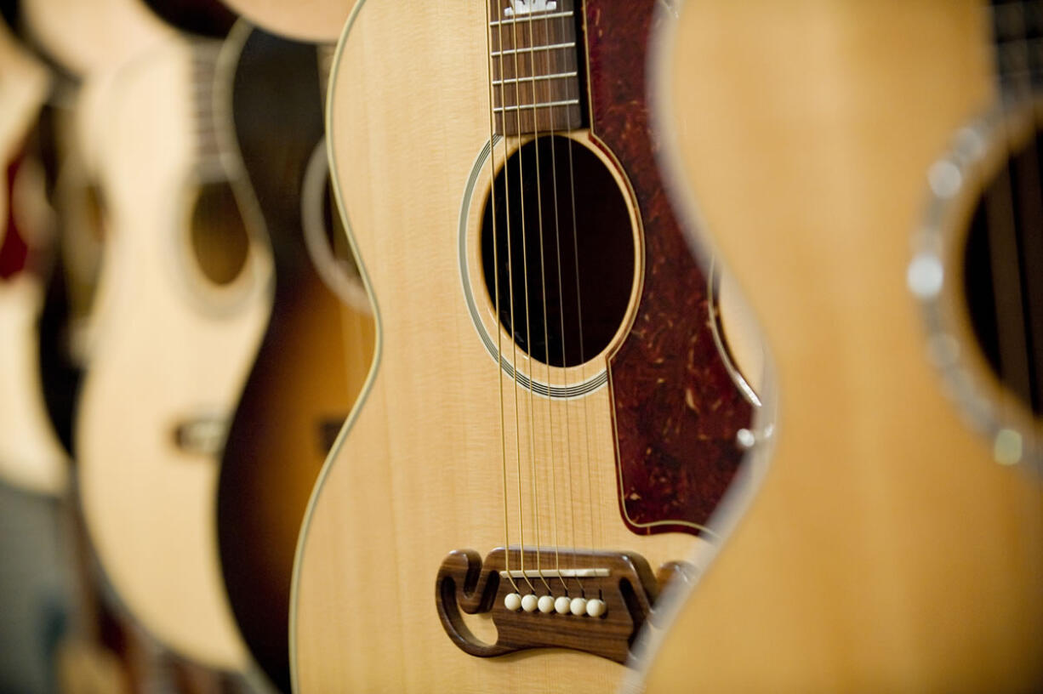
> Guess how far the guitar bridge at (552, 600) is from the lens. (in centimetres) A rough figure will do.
68 centimetres
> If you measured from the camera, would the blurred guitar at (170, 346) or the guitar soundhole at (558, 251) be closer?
the guitar soundhole
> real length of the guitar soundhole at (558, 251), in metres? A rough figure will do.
0.12 metres
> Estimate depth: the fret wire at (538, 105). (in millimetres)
695 millimetres
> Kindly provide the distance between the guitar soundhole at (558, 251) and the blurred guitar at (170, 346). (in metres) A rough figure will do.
0.37 metres
